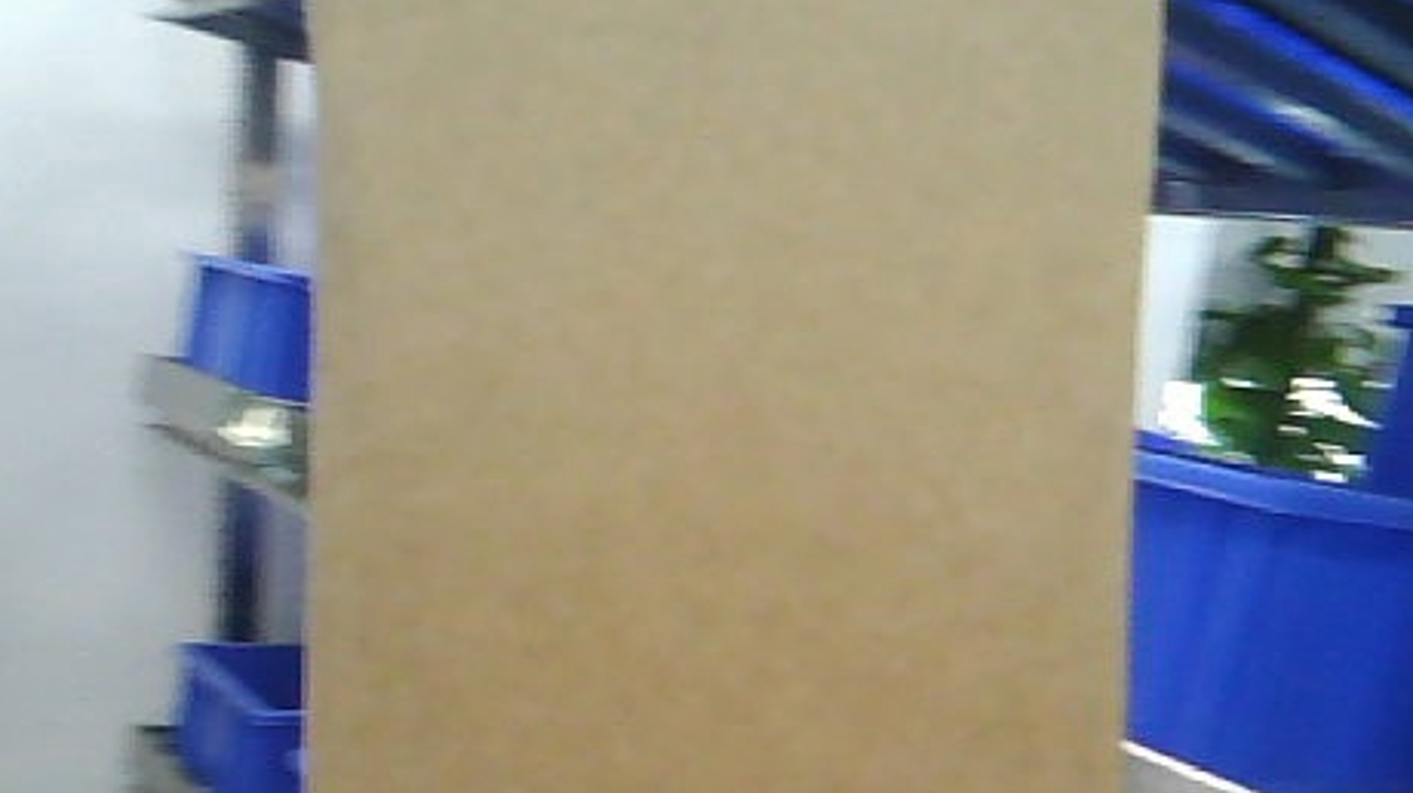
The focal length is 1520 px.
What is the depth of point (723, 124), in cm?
8.2
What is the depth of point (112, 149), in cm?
199.3
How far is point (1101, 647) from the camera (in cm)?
8.7
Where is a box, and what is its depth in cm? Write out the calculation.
Position in the image: (732, 634)
Edge pixels: (313, 597), (1127, 606)
Apparent size = √((1127 - 313)² + (606 - 597)²) = 814 px
True size ≈ 4.6 cm
Depth = focal length · true size / apparent size = 1520 · 4.6 / 814 = 8.6 cm
